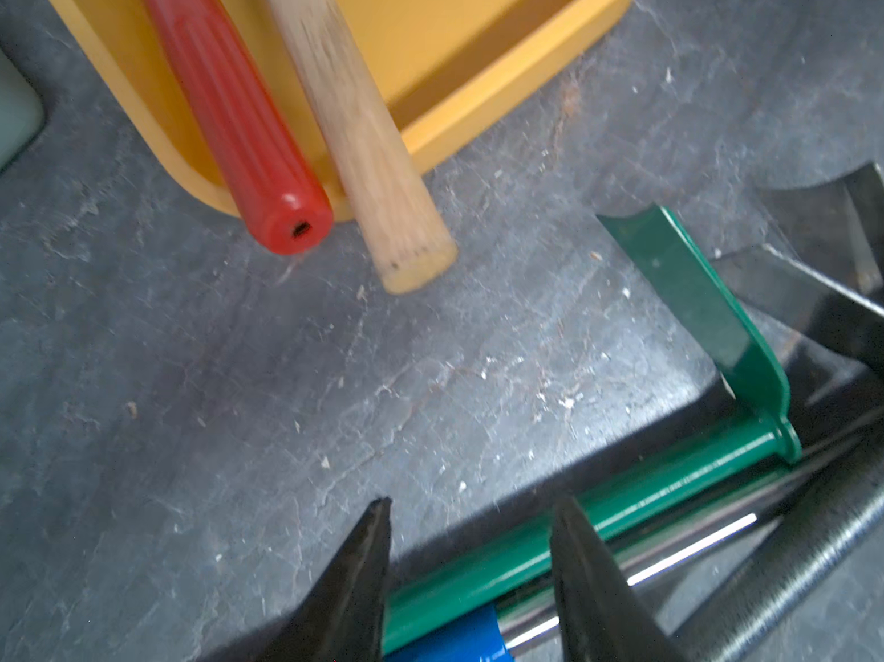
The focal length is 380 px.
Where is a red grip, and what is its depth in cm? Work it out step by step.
Pixel: (279, 195)
Endpoints: (199, 125), (266, 91)
Size in pixels = √((266 - 199)² + (125 - 91)²) = 75 px
Real size ≈ 2.3 cm
Distance from the camera = focal length · real size / size in pixels = 380 · 2.3 / 75 = 11.7 cm
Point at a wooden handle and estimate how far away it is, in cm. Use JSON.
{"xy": [412, 247], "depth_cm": 10.9}
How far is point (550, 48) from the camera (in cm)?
14.1
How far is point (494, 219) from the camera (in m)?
0.211
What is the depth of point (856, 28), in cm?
21.0
